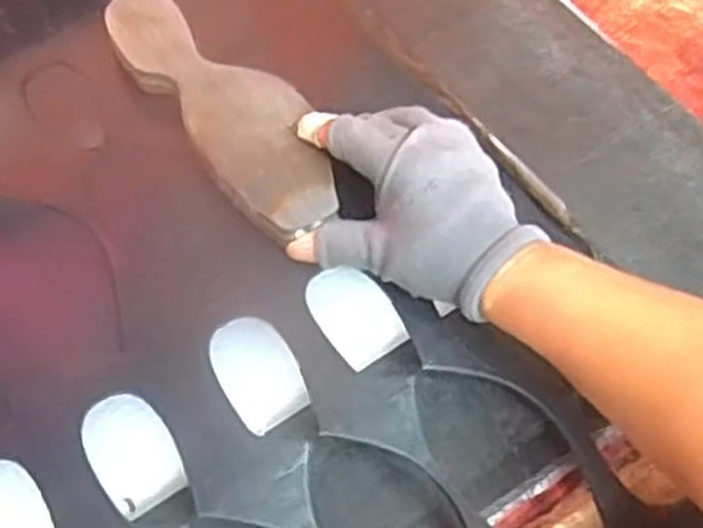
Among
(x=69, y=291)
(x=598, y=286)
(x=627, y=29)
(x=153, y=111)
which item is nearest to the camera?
(x=598, y=286)

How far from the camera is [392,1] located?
0.63 meters

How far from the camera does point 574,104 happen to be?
1.940 ft

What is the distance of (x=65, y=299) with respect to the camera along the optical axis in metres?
0.47

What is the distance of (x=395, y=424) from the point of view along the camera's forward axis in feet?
1.49

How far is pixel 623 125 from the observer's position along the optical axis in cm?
58.3

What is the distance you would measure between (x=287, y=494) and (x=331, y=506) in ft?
0.10

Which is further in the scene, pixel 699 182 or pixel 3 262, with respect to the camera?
pixel 699 182

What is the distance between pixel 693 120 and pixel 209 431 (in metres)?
0.36

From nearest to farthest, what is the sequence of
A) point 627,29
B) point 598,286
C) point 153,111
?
point 598,286 < point 153,111 < point 627,29

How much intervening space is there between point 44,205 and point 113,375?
0.363 feet

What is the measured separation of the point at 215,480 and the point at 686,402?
0.21 m

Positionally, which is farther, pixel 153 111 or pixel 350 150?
pixel 153 111

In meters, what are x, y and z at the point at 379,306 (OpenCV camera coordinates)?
(0.014, 0.022, 0.480)

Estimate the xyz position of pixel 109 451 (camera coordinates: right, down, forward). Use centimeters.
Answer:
(-11.7, 9.1, 43.2)

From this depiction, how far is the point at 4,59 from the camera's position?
548mm

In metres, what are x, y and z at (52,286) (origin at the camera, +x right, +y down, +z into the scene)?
(-0.158, 0.012, 0.472)

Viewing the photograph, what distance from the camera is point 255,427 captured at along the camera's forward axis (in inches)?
17.49

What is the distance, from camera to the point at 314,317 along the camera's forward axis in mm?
474

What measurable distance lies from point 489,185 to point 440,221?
4.4 centimetres

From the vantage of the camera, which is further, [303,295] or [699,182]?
[699,182]

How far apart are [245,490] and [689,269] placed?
285 mm

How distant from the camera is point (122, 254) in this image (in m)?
0.48
